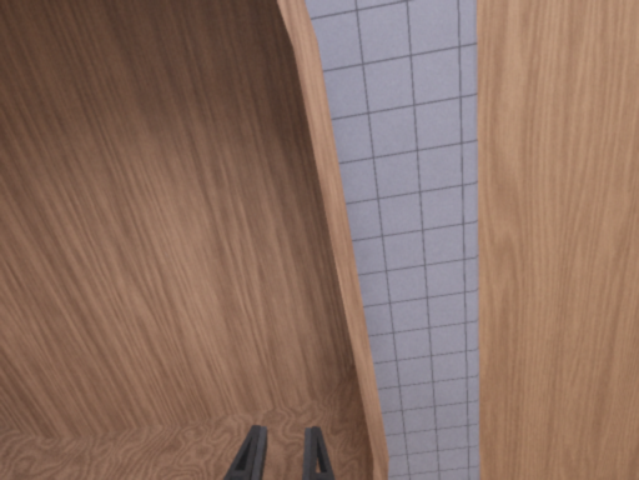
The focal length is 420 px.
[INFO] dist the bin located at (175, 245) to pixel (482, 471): 1605 mm
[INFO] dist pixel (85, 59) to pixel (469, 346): 217 mm
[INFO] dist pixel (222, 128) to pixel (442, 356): 159 mm
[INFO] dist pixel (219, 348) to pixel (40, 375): 98 mm
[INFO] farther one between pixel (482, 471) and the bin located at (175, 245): Pixel (482, 471)
